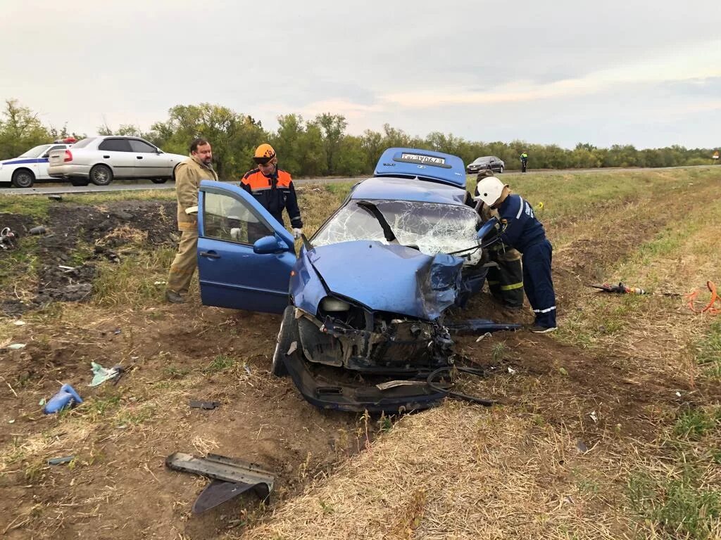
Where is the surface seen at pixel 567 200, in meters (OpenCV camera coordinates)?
(7.12, -2.38, 15.30)

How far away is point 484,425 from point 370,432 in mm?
759

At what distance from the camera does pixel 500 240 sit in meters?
4.79

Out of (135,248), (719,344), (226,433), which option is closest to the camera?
(226,433)

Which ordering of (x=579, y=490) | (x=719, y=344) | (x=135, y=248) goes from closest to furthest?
(x=579, y=490) < (x=719, y=344) < (x=135, y=248)

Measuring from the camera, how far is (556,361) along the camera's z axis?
12.5ft

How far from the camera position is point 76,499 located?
235 centimetres

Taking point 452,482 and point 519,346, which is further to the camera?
point 519,346

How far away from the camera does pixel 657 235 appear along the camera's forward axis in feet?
31.1

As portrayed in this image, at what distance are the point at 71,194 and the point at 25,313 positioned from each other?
515 centimetres

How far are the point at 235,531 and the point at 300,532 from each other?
35 cm

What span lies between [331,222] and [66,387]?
2.56 m

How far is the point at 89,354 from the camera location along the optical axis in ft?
13.0

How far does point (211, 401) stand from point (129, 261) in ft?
12.4

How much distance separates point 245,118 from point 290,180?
19.0 metres

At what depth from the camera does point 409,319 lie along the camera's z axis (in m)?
3.07

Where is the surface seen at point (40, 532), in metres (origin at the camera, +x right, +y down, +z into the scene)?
(-1.53, 1.26, 2.13)

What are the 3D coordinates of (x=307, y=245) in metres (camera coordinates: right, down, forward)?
(-0.46, -0.22, 3.90)

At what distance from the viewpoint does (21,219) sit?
6430 mm

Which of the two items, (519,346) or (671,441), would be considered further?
(519,346)

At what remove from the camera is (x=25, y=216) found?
6.56 meters

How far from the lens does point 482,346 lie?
4062mm

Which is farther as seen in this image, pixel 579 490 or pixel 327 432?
pixel 327 432
